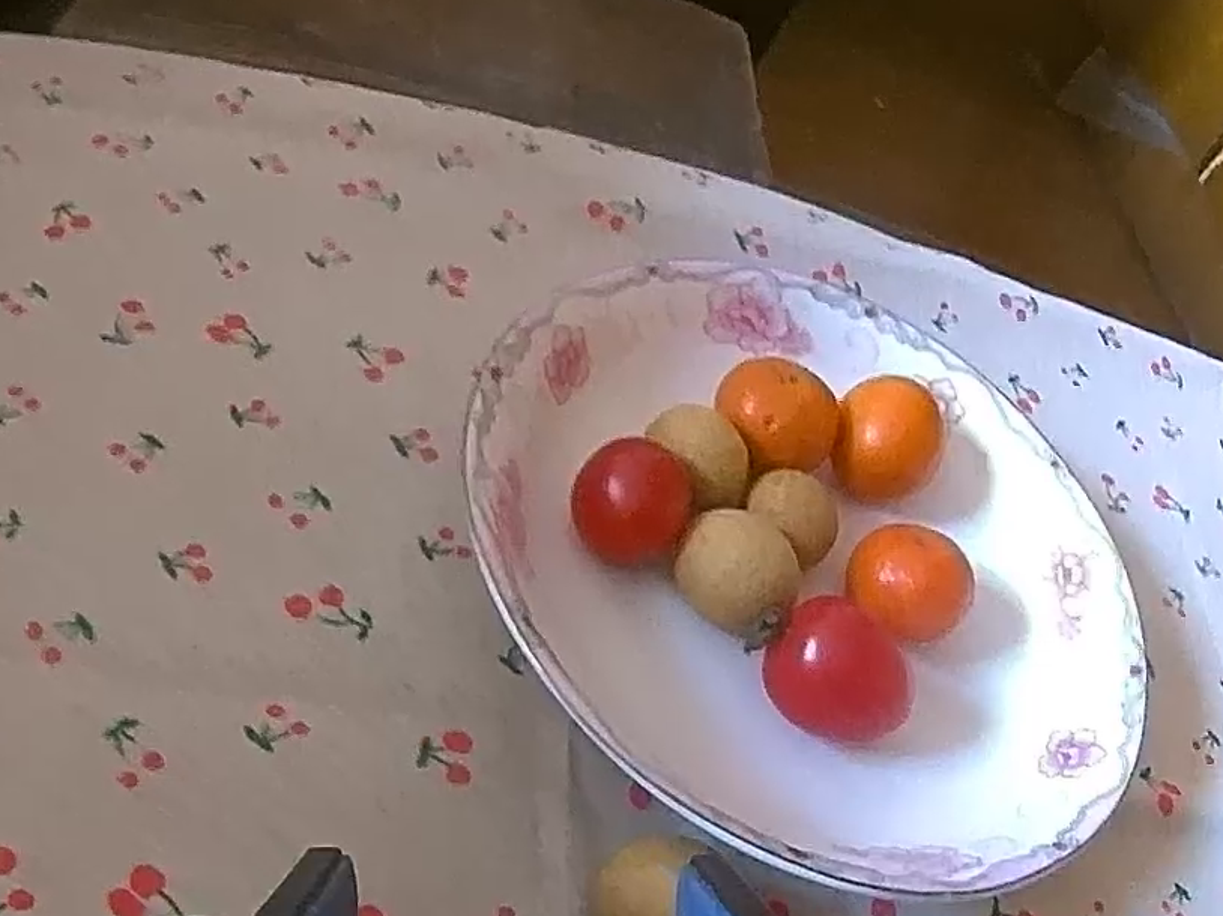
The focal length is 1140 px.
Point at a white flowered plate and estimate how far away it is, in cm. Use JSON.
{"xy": [1016, 754], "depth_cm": 25.9}
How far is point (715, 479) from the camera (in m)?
0.263
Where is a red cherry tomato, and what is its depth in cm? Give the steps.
Pixel: (840, 679)
Edge pixels: (799, 728), (880, 627)
Apparent size = sqrt((880 - 799)^2 + (728 - 627)^2) = 129 px
True size: about 2.8 cm
Distance from the camera = focal length * true size / apparent size = 1140 * 2.8 / 129 = 24.7 cm
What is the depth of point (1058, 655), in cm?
27.6
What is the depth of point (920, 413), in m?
0.283
